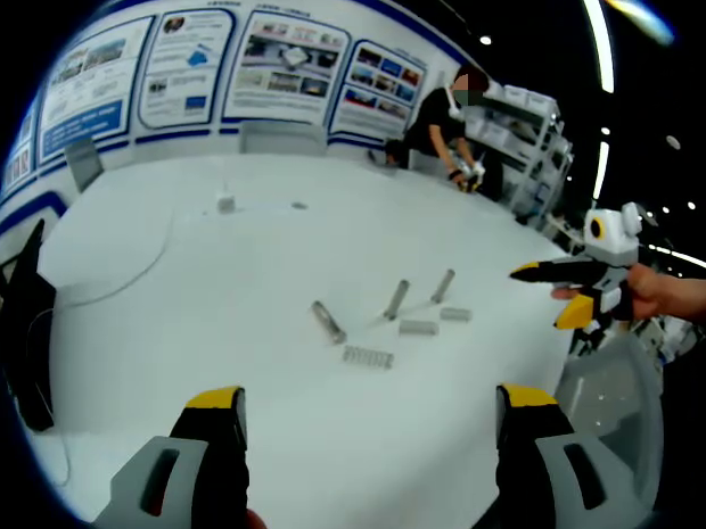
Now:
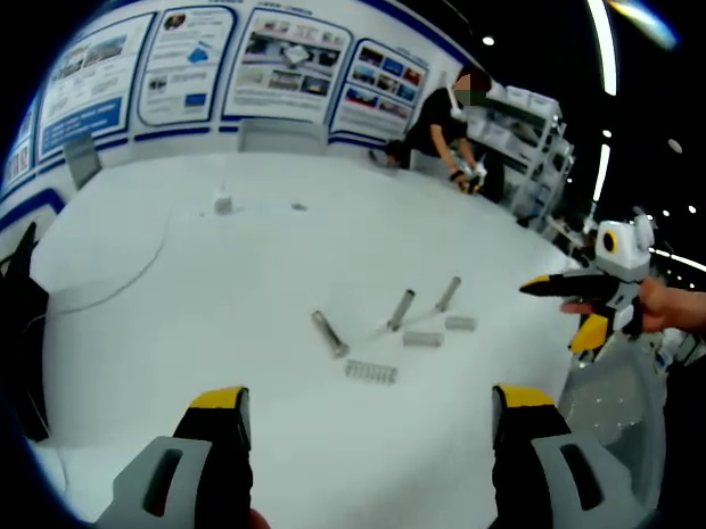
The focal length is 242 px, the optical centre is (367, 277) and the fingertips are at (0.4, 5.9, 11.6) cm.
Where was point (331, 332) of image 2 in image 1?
[330, 320]
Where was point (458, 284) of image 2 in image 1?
[452, 277]
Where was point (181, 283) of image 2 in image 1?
[186, 278]
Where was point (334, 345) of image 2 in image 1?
[332, 332]
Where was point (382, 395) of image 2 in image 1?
[378, 382]
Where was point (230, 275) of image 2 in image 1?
[233, 270]
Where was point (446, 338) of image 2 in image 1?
[441, 328]
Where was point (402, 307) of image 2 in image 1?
[397, 298]
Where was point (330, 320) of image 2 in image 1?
[328, 310]
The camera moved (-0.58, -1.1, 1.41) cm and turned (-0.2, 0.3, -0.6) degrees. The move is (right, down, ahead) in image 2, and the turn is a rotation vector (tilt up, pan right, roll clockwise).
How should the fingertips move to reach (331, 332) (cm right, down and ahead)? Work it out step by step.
Same point in image 1: (330, 320)
Lens distortion: too large to triangulate
Depth by eye ≈ 24.5 cm
Right of the camera ≈ -3.7 cm
Down from the camera ≈ 5.8 cm
From the fingertips = (right, down, depth) - fingertips = (-3.7, 5.8, 24.5) - (0.4, 5.9, 11.6) = (-4.1, -0.1, 12.9) cm
Between the fingers? no
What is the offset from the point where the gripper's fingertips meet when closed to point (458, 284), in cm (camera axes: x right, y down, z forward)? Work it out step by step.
Same point in image 1: (452, 277)
Lens distortion: small
Without the rotation = (452, 277) rotated by (0.2, -0.3, 0.6) degrees = (451, 277)
Parallax in x = 451 - 458 = -7 px, too small to triangulate
Depth by eye ≈ 32.1 cm
Right of the camera ≈ 12.7 cm
Down from the camera ≈ 1.1 cm
From the fingertips = (right, down, depth) - fingertips = (12.7, 1.1, 32.1) - (0.4, 5.9, 11.6) = (12.3, -4.8, 20.5) cm
Between the fingers? no
